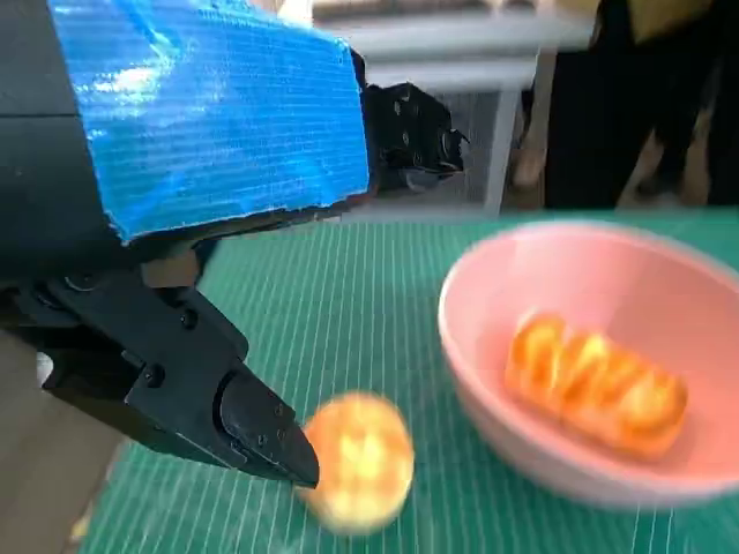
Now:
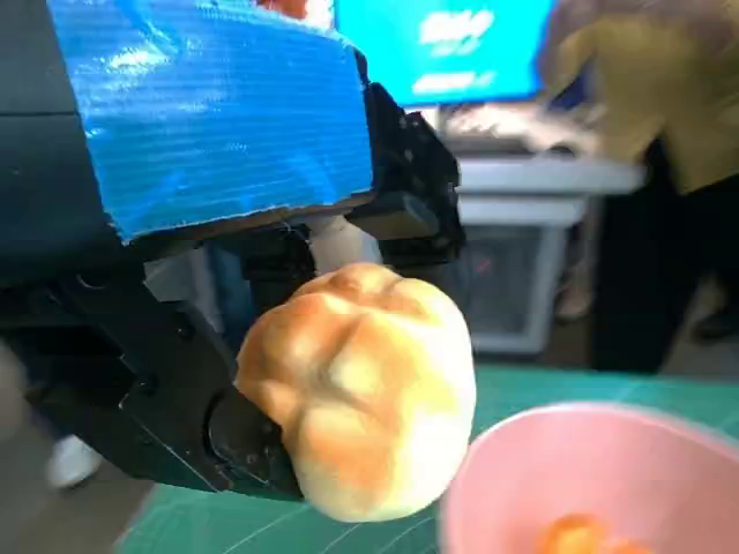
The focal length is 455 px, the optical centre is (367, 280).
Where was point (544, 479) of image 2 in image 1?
[519, 292]
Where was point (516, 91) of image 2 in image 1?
out of view
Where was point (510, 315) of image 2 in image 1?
[468, 184]
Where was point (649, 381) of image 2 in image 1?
[602, 217]
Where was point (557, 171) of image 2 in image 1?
[514, 25]
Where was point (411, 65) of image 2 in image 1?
out of view
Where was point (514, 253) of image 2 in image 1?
[470, 120]
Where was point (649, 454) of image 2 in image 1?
[605, 262]
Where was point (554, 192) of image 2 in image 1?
[511, 49]
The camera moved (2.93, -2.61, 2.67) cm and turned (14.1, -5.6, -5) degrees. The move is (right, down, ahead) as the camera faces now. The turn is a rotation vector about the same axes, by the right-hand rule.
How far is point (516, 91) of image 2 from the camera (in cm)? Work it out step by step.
Match in image 1: out of view, so can't triangulate
Estimated depth ≈ 111.0 cm
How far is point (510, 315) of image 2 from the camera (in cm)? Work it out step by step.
Match in image 1: (468, 184)
Lens distortion: small
Corrected for the turn = (468, 184) rotated by (-14.1, 5.6, 5) degrees = (517, 307)
Shift in y = 307 − 315 = -8 px, too small to triangulate
Estimated depth ≈ 153.2 cm
